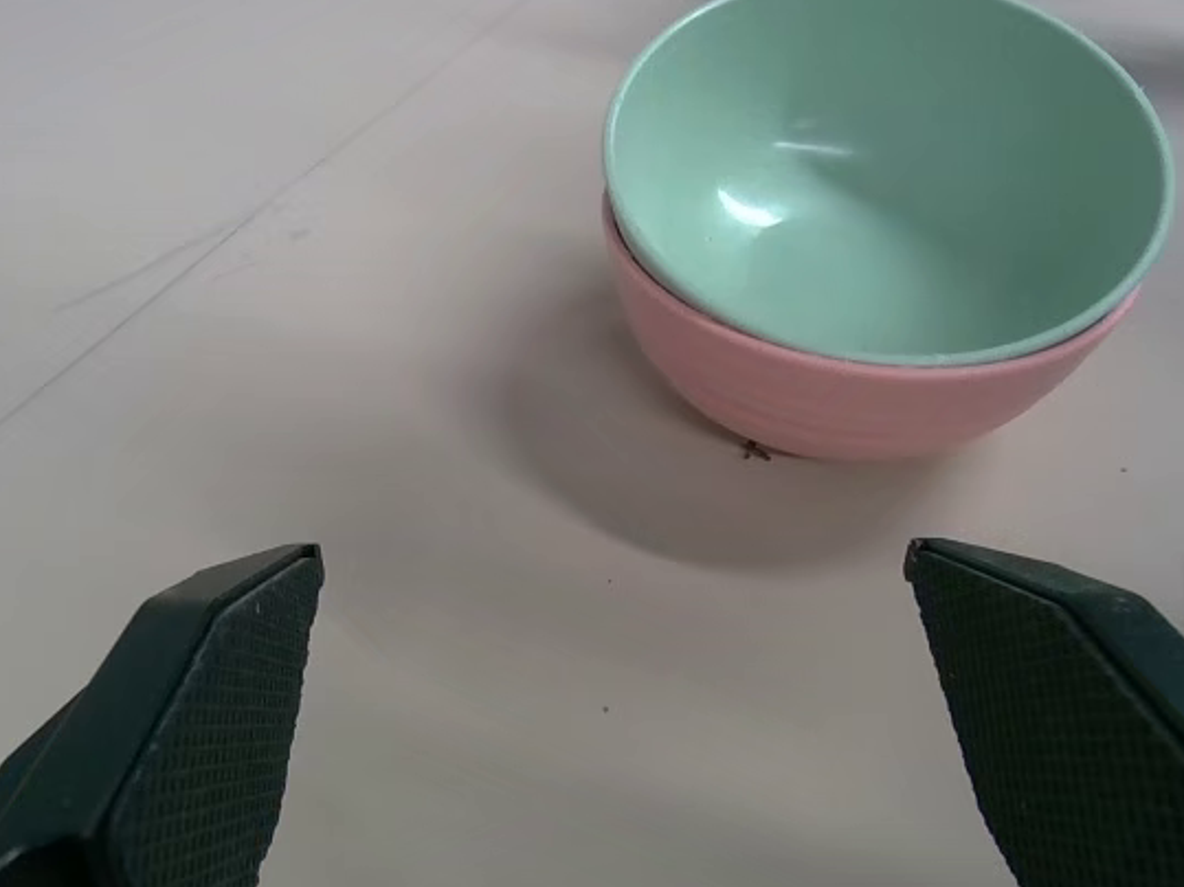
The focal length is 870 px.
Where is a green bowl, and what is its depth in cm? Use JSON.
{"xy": [879, 167], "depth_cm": 25.9}
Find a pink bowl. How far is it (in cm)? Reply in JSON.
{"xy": [796, 402], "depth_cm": 19.2}
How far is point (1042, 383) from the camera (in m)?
0.188
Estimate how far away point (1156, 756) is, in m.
0.062
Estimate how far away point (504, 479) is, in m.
0.240
